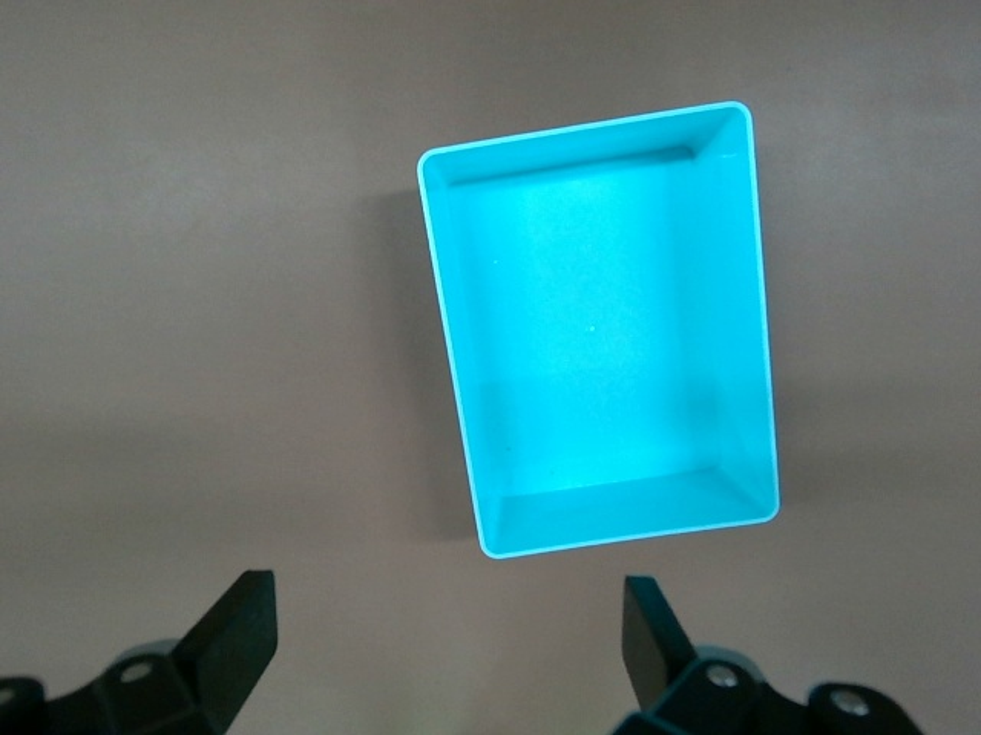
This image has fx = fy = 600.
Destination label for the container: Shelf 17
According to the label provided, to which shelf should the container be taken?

Shelf 17

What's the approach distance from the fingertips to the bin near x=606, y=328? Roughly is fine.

Only counting the approach direction, the bin near x=606, y=328 is forward of the fingertip plane by 39 centimeters.

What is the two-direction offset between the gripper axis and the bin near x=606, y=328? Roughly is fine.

The gripper is lined up with the bin near x=606, y=328 once it moves 12 centimeters to the right and 5 centimeters up.

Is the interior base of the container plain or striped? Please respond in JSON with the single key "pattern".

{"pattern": "plain"}

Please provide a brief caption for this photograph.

Empty blue container before a gripper

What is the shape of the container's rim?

The rim is rectangular with rounded corners.

